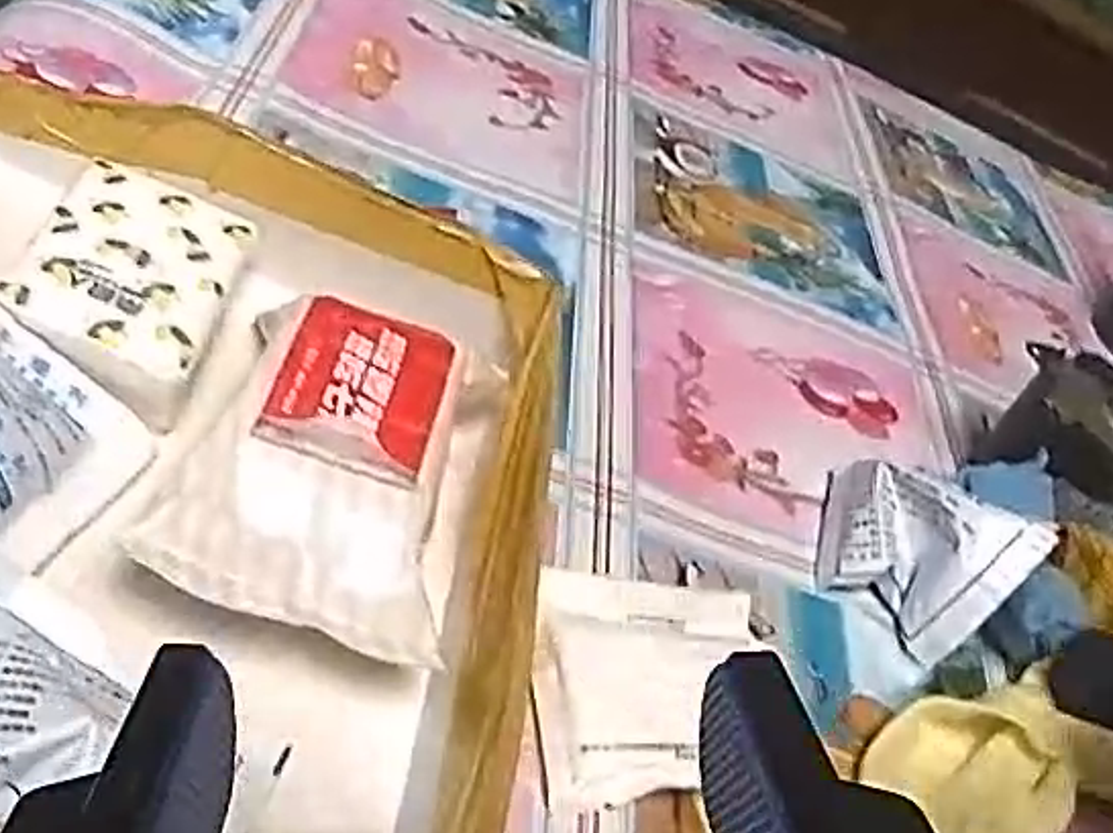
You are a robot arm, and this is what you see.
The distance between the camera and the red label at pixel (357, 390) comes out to 29.9 cm.
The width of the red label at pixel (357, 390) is 4.0 cm.
